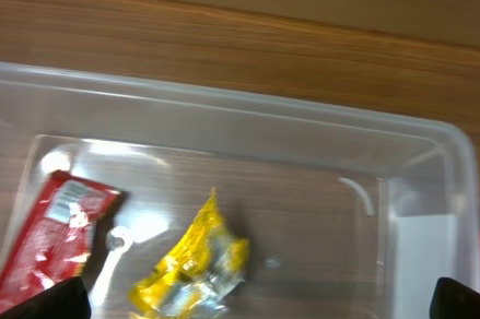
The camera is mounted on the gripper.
Which direction along each gripper axis, and how far, to get the fingertips on the yellow wrapper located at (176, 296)? Left by 5.7 centimetres, down by 10.9 centimetres, forward by 10.5 centimetres
